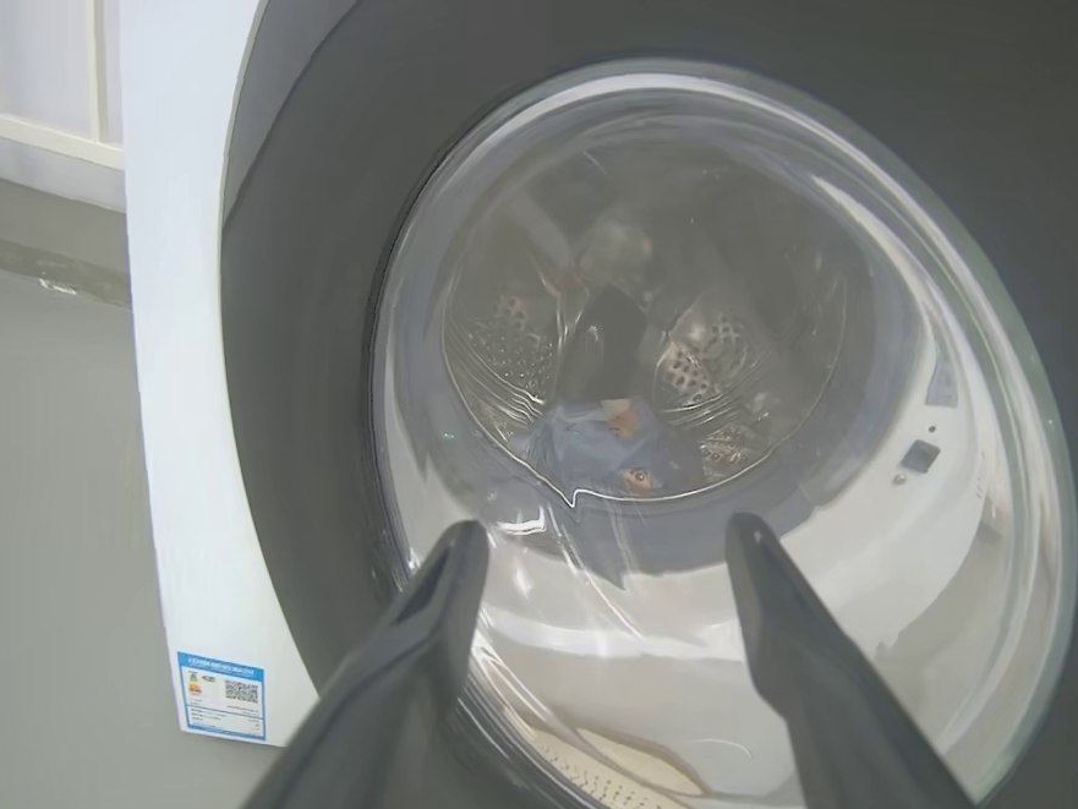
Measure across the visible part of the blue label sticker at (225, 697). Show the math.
Real size ≈ 7.3 cm
Opposite edges: (179, 690), (267, 705)
Size in the image = √((267 - 179)² + (705 - 690)²) = 89 px
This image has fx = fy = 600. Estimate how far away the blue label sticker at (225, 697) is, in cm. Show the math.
Distance = focal length · real size / size in the image = 600 · 7.3 / 89 = 49.2 cm
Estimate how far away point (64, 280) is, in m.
0.972
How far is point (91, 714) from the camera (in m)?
0.512
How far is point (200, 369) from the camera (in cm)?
34.2
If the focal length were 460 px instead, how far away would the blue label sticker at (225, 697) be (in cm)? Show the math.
Distance = focal length · real size / size in the image = 460 · 7.3 / 89 = 37.7 cm
